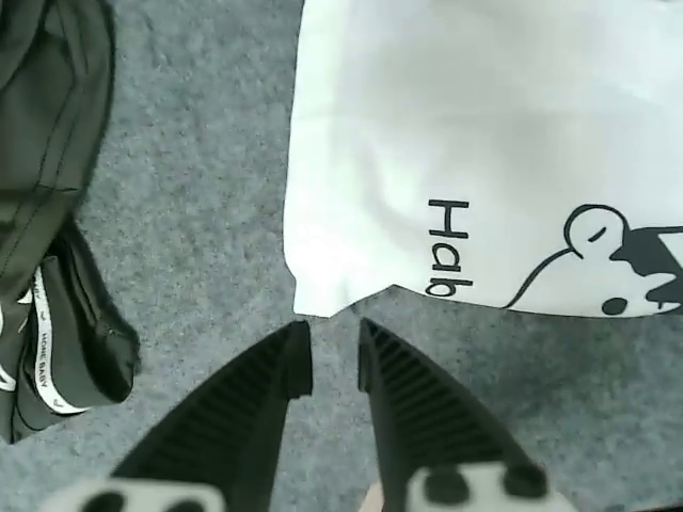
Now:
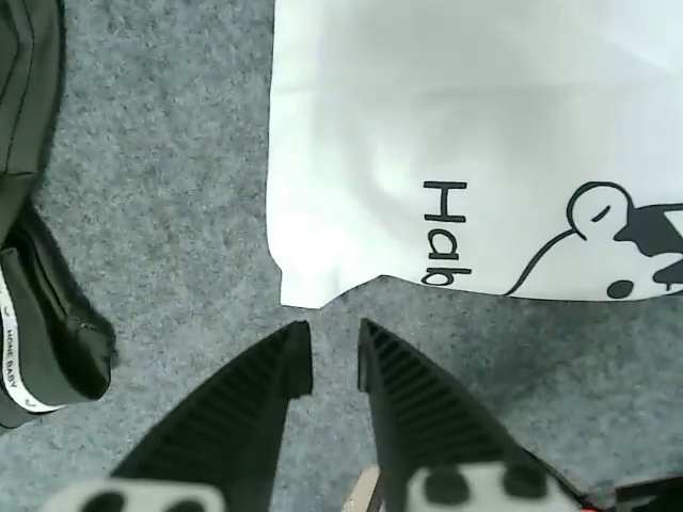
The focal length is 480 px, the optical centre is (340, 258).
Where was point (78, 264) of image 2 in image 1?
[110, 274]
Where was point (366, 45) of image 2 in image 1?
[376, 79]
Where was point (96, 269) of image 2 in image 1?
[126, 279]
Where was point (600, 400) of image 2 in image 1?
[606, 420]
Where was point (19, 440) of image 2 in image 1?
[42, 444]
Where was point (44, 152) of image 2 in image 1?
[88, 171]
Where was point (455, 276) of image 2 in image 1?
[457, 287]
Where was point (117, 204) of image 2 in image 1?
[150, 219]
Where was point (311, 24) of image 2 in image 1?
[327, 61]
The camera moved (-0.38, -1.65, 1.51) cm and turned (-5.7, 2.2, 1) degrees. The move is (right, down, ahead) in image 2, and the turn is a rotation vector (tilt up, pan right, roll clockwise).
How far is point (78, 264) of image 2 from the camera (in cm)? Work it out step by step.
Same point in image 1: (110, 274)
Lens distortion: small
Corrected for the turn = (110, 274) rotated by (5.7, -2.2, -1) degrees = (86, 230)
Disparity in y = 230 − 264 = -34 px
Pixels from centre = 230 − 258 = -28 px
Depth = (focal length × move down − pixels from centre × move ahead) / disparity = (480 × (-1.65) − (-28) × 1.51) / (-34) = (-792 − (-42.28)) / (-34) = -749.72 / (-34) = 22.1 cm
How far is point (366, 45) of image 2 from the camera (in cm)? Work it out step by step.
Same point in image 1: (376, 79)
Lens distortion: small
Corrected for the turn = (376, 79) rotated by (5.7, -2.2, -1) degrees = (355, 22)
Disparity in y = 22 − 45 = -23 px
Pixels from centre = 22 − 258 = -236 px
Depth = (focal length × move down − pixels from centre × move ahead) / disparity = (480 × (-1.65) − (-236) × 1.51) / (-23) = (-792 − (-356.36)) / (-23) = -435.64 / (-23) = 18.9 cm
